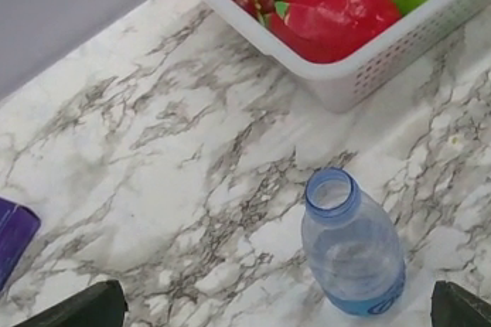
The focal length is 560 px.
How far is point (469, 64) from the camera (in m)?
0.529
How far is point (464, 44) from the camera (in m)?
0.540
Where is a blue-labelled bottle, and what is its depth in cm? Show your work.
Position in the image: (355, 254)
Opposite edges: (308, 262), (391, 221)
Size in pixels = sqrt((391 - 308)^2 + (262 - 221)^2) = 93 px
Actual size ≈ 5.9 cm
Distance from the camera = focal length * actual size / size in pixels = 560 * 5.9 / 93 = 35.5 cm
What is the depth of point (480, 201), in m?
0.466
